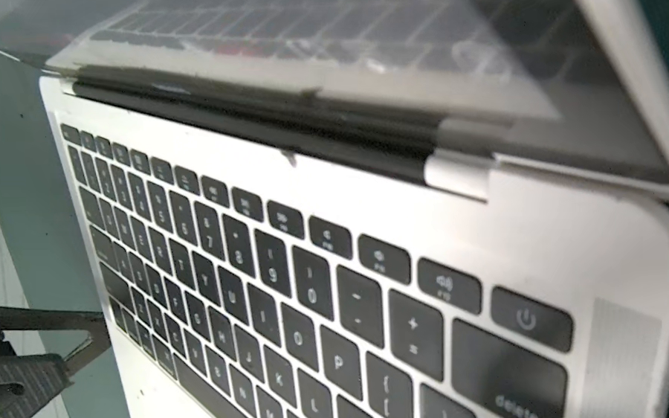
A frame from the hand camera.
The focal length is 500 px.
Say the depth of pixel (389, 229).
The camera is 10.8 centimetres from pixel (389, 229).
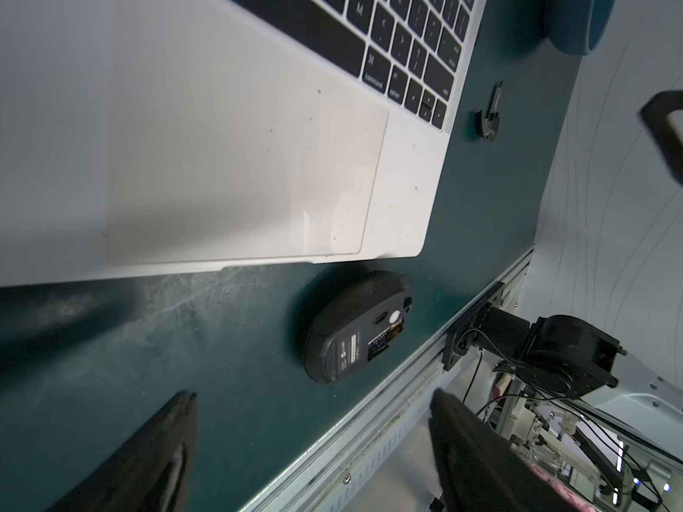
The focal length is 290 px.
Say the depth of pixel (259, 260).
The camera is 13.9 centimetres from pixel (259, 260).
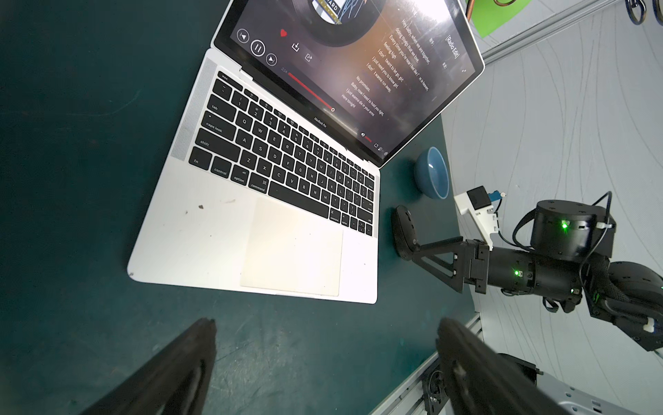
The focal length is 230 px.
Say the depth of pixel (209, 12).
The camera is 24.2 centimetres from pixel (209, 12).
